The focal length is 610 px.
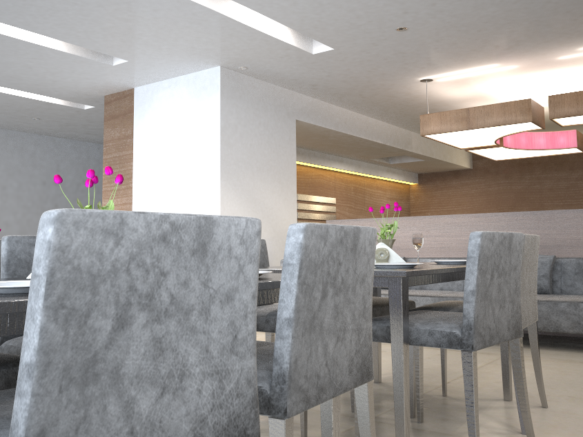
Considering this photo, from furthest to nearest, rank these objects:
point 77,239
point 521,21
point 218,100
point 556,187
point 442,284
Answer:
point 556,187
point 218,100
point 442,284
point 521,21
point 77,239

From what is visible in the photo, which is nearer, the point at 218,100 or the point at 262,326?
the point at 262,326

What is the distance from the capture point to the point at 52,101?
285 inches

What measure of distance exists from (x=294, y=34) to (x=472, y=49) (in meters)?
1.63

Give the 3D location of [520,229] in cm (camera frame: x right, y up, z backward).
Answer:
(192, -9, -516)

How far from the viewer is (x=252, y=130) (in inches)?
245

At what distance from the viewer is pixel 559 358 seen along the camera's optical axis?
3954mm

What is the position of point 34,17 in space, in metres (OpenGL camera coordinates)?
(-1.97, 1.54, -4.57)

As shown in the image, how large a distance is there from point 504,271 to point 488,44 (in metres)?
3.79

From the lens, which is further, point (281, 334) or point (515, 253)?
point (515, 253)

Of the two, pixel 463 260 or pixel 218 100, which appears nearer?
pixel 463 260

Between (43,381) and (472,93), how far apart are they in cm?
696

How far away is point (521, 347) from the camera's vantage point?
2254 millimetres

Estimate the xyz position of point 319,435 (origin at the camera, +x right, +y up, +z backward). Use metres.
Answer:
(0.10, -0.83, -2.38)

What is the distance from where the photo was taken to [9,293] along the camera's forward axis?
1.05 metres

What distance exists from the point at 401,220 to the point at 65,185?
598 centimetres

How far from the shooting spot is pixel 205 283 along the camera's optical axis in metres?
0.94

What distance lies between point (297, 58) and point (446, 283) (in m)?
2.46

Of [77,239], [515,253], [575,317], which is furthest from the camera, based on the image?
[575,317]

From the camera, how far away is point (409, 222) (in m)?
5.77

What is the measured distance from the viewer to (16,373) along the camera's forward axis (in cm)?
145

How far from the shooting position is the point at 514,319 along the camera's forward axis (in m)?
2.20

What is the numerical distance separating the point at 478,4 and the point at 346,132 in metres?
3.40
